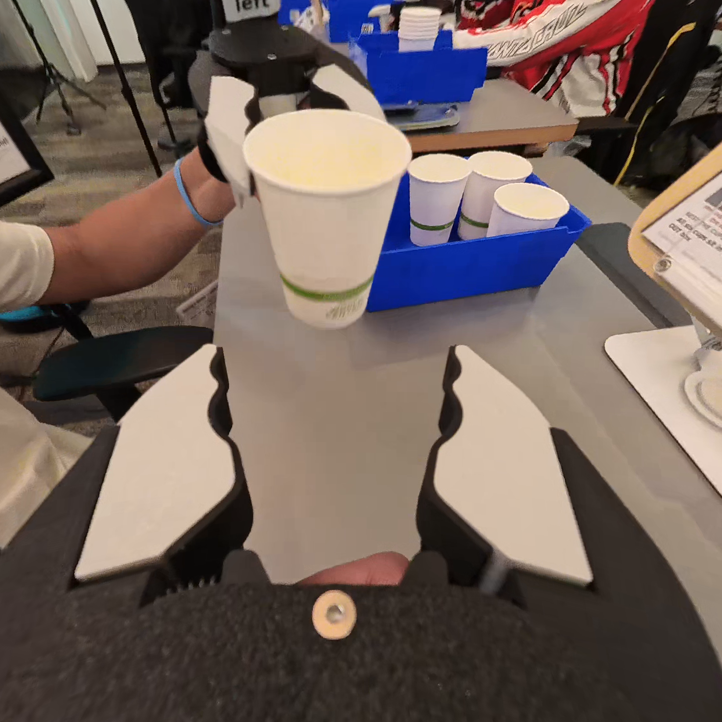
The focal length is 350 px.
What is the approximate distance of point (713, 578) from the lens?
1.002 feet

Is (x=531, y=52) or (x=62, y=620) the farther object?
(x=531, y=52)

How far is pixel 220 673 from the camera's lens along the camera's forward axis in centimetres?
4.2

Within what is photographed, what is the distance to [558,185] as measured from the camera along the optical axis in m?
0.739

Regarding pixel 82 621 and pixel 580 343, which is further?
pixel 580 343

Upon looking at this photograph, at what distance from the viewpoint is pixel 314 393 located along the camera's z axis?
1.316 ft

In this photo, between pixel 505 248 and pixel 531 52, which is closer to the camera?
pixel 505 248

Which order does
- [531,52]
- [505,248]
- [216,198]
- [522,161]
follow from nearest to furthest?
[216,198] < [505,248] < [522,161] < [531,52]

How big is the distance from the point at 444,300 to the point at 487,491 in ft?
1.515

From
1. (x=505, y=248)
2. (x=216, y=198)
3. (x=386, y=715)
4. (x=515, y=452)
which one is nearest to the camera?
(x=386, y=715)

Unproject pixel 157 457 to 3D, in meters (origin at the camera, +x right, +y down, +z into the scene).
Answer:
(-0.045, 0.021, 0.075)

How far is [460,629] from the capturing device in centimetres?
4.8

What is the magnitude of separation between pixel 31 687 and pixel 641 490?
443 millimetres

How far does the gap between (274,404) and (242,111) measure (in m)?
0.268

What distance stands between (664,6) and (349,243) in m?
1.576

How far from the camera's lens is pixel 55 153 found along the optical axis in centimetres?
250.4

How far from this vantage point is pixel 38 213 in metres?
1.970

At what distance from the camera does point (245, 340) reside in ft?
1.465

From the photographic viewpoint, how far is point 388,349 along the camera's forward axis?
44.8cm

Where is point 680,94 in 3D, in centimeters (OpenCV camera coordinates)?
(99.8, -83.5, 120.5)

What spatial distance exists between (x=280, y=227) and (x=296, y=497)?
244 mm

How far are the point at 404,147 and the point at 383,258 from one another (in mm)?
218

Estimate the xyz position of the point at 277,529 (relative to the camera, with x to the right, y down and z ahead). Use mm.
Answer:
(-76, 151, 308)
